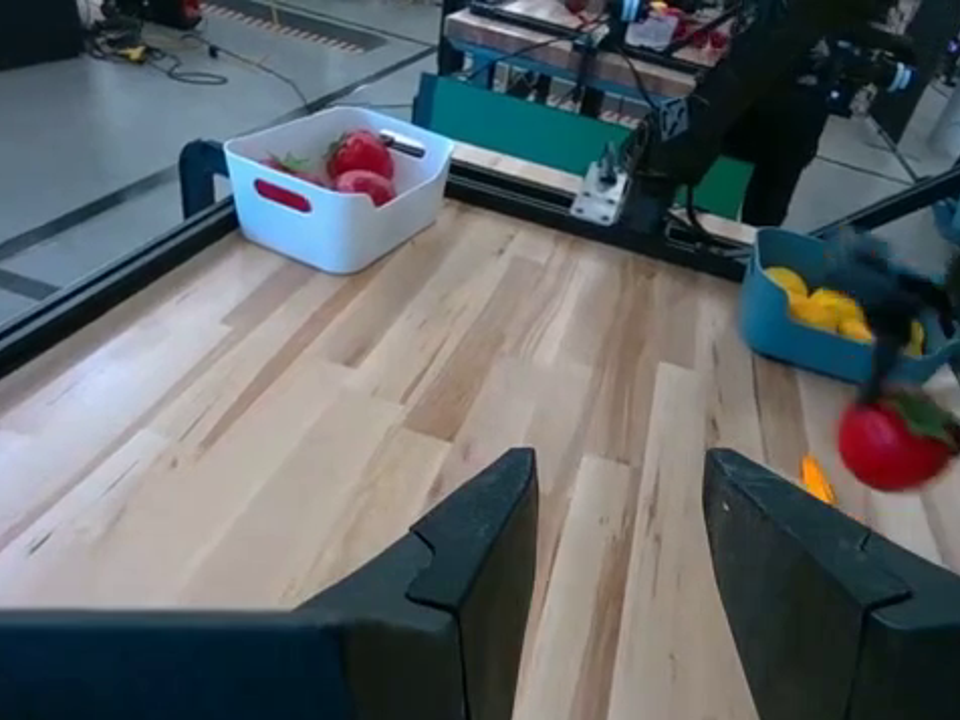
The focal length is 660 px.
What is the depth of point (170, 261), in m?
0.53
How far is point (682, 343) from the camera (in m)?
0.61
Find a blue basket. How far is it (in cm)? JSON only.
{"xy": [781, 339], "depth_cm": 59.9}
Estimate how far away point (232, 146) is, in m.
0.56
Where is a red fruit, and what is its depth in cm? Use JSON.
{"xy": [898, 432], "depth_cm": 37.8}
